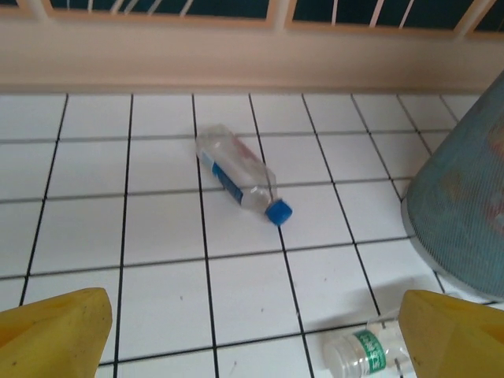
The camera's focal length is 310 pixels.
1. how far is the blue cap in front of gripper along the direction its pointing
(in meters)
0.268 metres
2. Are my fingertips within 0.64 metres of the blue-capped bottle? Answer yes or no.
yes
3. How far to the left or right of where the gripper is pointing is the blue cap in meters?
right 0.033 metres
